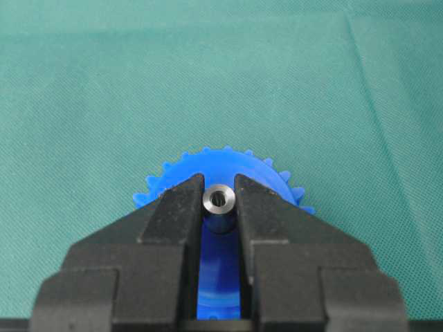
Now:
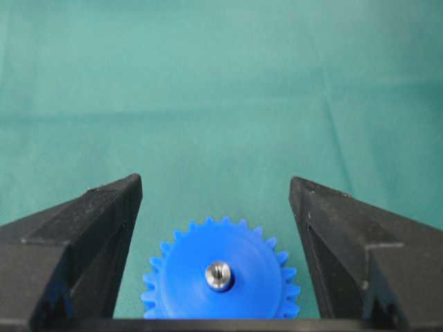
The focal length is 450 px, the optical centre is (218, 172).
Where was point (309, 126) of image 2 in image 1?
[327, 47]
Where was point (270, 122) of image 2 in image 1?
[280, 42]
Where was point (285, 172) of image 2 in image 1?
[299, 98]
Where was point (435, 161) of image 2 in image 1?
out of view
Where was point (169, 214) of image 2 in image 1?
[159, 146]
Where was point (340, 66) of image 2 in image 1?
out of view
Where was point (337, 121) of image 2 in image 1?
[360, 41]
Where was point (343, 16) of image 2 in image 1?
out of view
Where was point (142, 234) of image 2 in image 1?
[127, 168]
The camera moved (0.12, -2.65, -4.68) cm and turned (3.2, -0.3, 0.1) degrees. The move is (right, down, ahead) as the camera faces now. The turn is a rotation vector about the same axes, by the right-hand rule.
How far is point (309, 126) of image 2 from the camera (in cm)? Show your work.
Same point in image 1: (327, 47)
Lens distortion: small
With the camera's turn undone = (327, 47) rotated by (-3.2, 0.3, -0.1) degrees = (328, 73)
Shift in y = 73 − 126 = -53 px
Pixels from centre = 73 − 172 = -99 px
Depth = (focal length × move down − pixels from centre × move ahead) ÷ shift = (450 × (-2.65) − (-99) × (-4.68)) ÷ (-53) = (-1192.5 − 463.32) ÷ (-53) = -1655.82 ÷ (-53) = 31.2 cm
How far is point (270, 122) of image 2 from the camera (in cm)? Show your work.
Same point in image 1: (280, 42)
Lens distortion: small
With the camera's turn undone = (280, 42) rotated by (-3.2, 0.3, -0.1) degrees = (281, 69)
Shift in y = 69 − 122 = -53 px
Pixels from centre = 69 − 172 = -103 px
Depth = (focal length × move down − pixels from centre × move ahead) ÷ shift = (450 × (-2.65) − (-103) × (-4.68)) ÷ (-53) = (-1192.5 − 482.04) ÷ (-53) = -1674.54 ÷ (-53) = 31.6 cm
